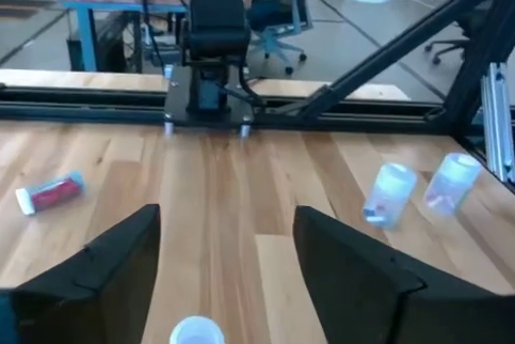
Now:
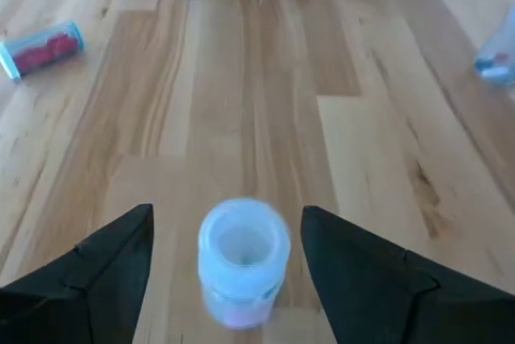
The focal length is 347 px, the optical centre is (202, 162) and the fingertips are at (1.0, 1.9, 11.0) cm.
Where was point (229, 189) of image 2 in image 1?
[191, 309]
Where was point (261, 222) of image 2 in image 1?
[208, 333]
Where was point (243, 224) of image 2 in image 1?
[197, 334]
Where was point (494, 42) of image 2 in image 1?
[372, 198]
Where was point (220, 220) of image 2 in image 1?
[183, 329]
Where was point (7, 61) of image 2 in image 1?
[26, 202]
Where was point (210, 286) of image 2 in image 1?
out of view
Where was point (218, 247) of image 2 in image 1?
out of view
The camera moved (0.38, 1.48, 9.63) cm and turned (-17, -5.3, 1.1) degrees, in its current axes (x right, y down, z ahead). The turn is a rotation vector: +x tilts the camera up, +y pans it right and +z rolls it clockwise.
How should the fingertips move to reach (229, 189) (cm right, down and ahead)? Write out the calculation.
In image 1: (191, 309)
Lens distortion: small
Without the rotation = (191, 309) rotated by (17, 5.3, -1.1) degrees = (225, 198)
Disparity in y = 198 − 189 = 9 px, too small to triangulate
Estimated depth ≈ 20.1 cm
Right of the camera = (x − centre x) × depth ÷ focal length = (229 − 202) × 20.1 ÷ 347 = 1.6 cm
Down from the camera = (y − centre y) × depth ÷ focal length = (189 − 162) × 20.1 ÷ 347 = 1.6 cm
From the fingertips = (right, down, depth) − fingertips = (1.6, 1.6, 20.1) − (1.0, 1.9, 11.0) = (0.6, -0.3, 9.1) cm
Would closing now pinch that exact spot? no
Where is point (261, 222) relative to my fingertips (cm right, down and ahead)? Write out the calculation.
In image 1: (208, 333)
Lens distortion: small
Without the rotation = (208, 333) rotated by (17, 5.3, -1.1) degrees = (241, 219)
Disparity in x = 241 − 261 = -20 px
Pixels from centre = 241 − 202 = 39 px
Depth = (focal length × move right − pixels from centre × move ahead) ÷ disparity = (347 × 0.38 − 39 × 9.63) ÷ (-20) = (131.86 − 375.57) ÷ (-20) = -243.71 ÷ (-20) = 12.2 cm
Right of the camera = (x − centre x) × depth ÷ focal length = (261 − 202) × 12.2 ÷ 347 = 2.1 cm
Down from the camera = (y − centre y) × depth ÷ focal length = (222 − 162) × 12.2 ÷ 347 = 2.1 cm
From the fingertips = (right, down, depth) − fingertips = (2.1, 2.1, 12.2) − (1.0, 1.9, 11.0) = (1.1, 0.2, 1.2) cm
Would closing now pinch that exact spot? maybe
